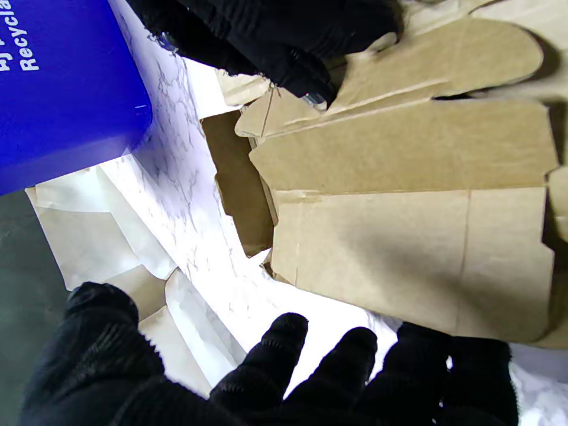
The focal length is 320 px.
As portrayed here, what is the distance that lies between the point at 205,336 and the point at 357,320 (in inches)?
19.47

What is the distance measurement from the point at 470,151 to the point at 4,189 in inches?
16.05

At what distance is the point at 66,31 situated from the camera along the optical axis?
0.941 feet

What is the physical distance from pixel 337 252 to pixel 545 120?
80 mm

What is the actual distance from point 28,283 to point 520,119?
2.627 ft

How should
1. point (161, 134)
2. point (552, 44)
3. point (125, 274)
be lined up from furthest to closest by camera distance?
point (125, 274)
point (161, 134)
point (552, 44)

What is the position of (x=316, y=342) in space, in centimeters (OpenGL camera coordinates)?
(2.7, -10.6, -26.1)

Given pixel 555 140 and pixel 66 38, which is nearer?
pixel 555 140

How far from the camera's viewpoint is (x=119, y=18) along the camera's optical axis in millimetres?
307

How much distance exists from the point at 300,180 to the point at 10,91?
10.37 inches

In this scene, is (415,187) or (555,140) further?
(415,187)

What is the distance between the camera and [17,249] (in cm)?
67.5

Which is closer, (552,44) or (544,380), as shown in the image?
(552,44)

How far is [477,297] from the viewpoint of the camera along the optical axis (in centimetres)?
9.1

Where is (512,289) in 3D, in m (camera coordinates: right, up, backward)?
(0.062, -0.021, -0.085)

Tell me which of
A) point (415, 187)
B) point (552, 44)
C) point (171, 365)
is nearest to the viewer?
point (552, 44)

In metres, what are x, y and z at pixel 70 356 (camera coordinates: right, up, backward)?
(-0.042, -0.028, -0.063)

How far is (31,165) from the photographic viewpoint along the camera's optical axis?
0.30 meters

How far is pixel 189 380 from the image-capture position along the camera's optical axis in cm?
59.2

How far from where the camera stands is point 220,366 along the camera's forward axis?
592mm

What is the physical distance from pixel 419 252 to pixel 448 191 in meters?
0.02

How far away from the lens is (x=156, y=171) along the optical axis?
0.40 meters

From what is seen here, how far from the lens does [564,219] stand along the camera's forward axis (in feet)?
0.27
